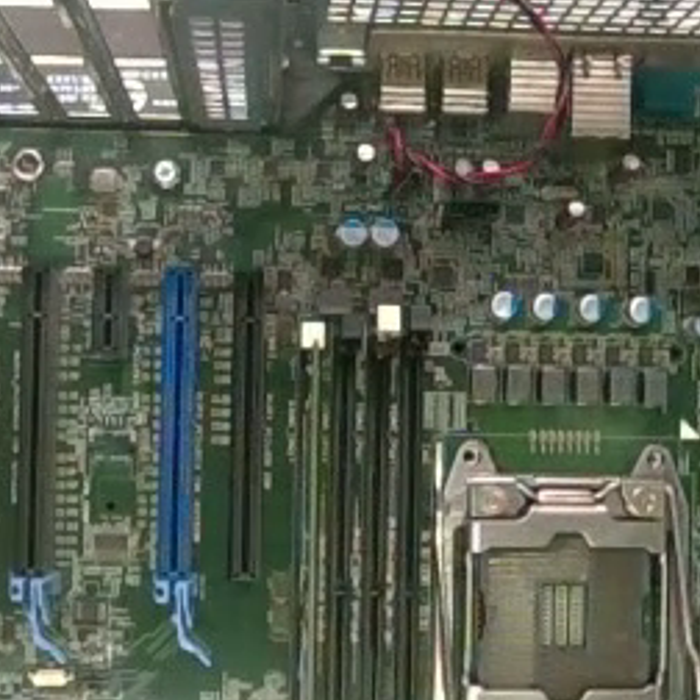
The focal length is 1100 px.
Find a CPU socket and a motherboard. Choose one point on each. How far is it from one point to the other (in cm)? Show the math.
CPU socket: pixel (568, 659), depth ~ 32.8 cm
Motherboard: pixel (229, 459), depth ~ 32.7 cm
Gap across the image ~ 11.8 cm
Depth gap = 32.8 - 32.7 = 0.1 cm
Straight-line distance = sqrt(gap across the image**2 + depth gap**2) = sqrt(11.8**2 + 0.1**2) = 11.8 cm
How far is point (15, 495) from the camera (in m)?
0.324
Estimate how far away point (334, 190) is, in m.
0.331
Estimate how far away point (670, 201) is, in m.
0.336
